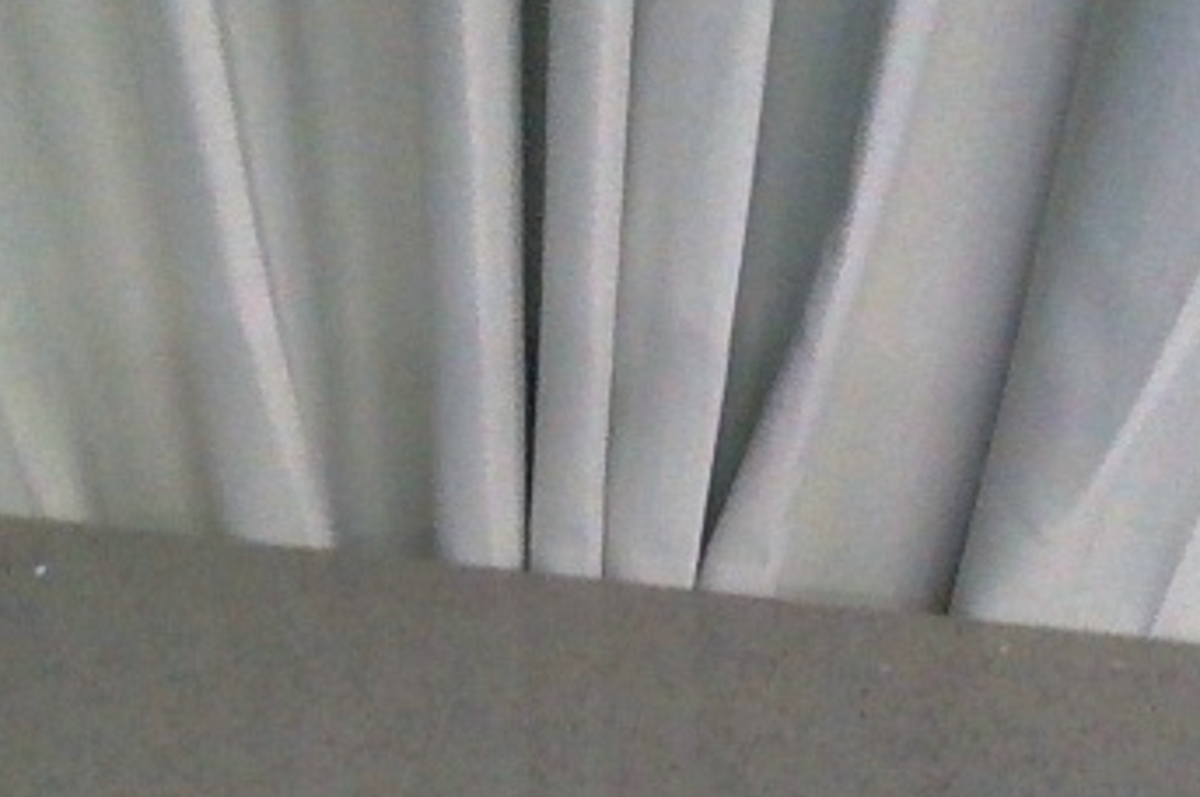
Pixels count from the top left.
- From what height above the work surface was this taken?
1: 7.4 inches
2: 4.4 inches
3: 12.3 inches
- 3
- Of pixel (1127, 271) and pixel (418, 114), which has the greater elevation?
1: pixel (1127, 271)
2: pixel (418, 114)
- 2
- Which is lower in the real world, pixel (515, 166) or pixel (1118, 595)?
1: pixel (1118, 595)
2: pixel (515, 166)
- 1
